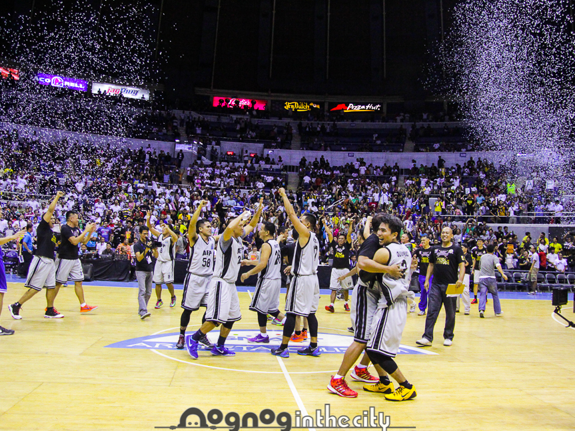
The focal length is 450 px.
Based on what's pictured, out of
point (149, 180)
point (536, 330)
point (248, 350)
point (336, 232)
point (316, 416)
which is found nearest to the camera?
point (316, 416)

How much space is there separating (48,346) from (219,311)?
8.63 feet

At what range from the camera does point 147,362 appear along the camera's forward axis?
5.87 metres

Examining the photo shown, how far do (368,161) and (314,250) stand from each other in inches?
1006

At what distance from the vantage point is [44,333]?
734cm

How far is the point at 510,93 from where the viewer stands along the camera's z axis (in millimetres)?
26681

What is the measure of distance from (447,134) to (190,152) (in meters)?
18.2

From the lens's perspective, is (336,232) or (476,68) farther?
(476,68)

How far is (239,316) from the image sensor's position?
6.41 metres

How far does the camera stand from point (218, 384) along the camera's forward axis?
5.06 meters

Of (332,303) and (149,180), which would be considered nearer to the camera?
(332,303)

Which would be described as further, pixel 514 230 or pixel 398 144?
pixel 398 144

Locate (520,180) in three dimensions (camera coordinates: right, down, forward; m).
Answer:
(12.94, -1.96, 24.81)

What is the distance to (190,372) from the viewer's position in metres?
5.54

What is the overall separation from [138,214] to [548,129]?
2320 cm

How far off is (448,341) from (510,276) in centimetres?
1130

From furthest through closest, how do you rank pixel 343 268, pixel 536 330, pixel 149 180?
1. pixel 149 180
2. pixel 343 268
3. pixel 536 330

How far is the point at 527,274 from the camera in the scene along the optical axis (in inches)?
677

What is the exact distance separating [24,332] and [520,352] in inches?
325

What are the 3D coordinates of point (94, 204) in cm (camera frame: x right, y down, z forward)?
(-894, -52, 2056)

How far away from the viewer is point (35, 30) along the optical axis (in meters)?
31.0

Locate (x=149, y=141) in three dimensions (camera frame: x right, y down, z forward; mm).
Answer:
(-9131, -4894, 29429)

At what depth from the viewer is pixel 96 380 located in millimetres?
5032
